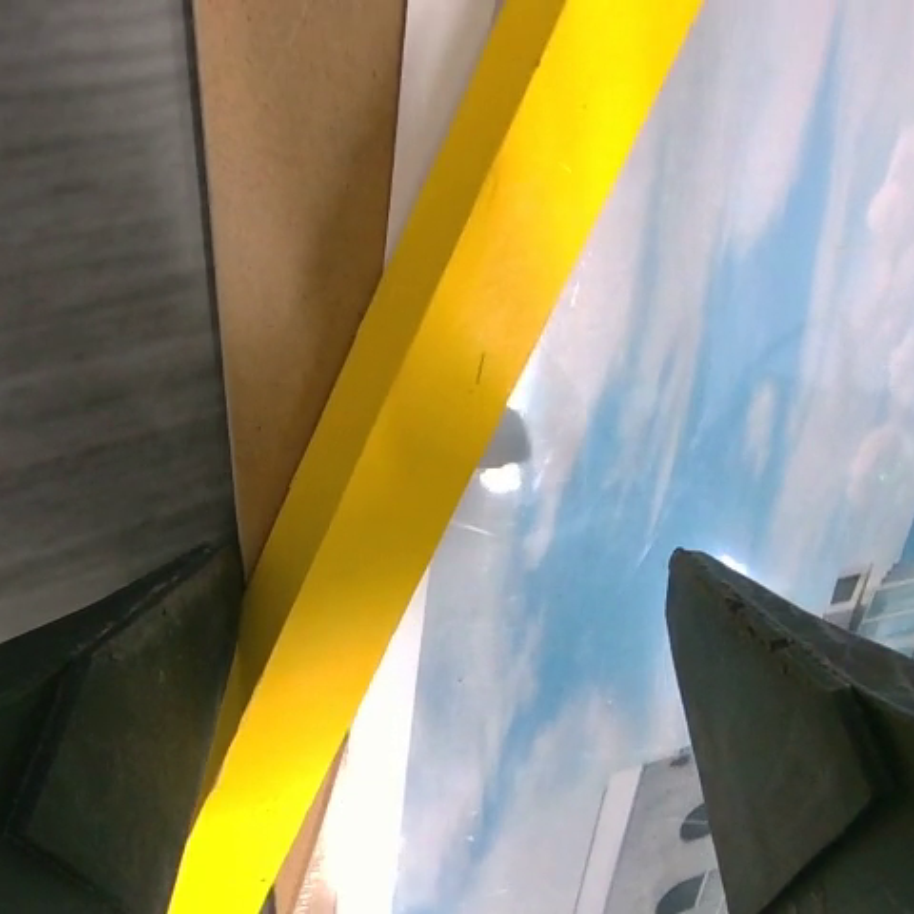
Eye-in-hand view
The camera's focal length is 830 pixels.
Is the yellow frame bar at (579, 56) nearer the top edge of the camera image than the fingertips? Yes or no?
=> Yes.
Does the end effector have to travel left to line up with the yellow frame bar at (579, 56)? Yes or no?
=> No.
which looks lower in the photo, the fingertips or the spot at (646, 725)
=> The spot at (646, 725).
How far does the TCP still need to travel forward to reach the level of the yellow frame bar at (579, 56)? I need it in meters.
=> 0.034m.
